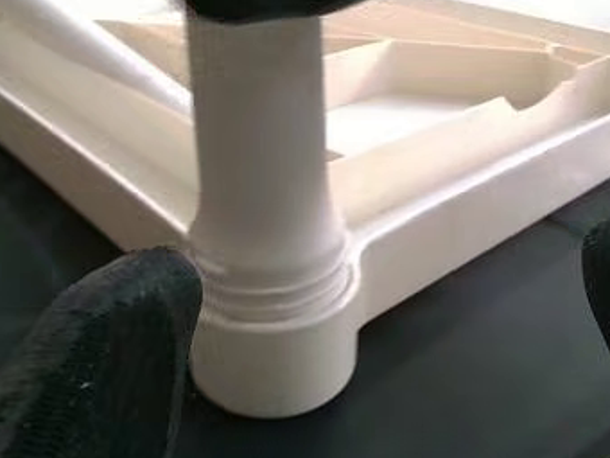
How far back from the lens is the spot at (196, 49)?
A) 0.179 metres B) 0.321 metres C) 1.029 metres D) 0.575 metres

A) 0.179 metres

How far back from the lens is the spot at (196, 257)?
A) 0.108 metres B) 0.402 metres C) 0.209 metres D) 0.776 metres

C) 0.209 metres

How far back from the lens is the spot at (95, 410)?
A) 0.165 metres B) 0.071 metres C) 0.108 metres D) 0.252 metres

B) 0.071 metres

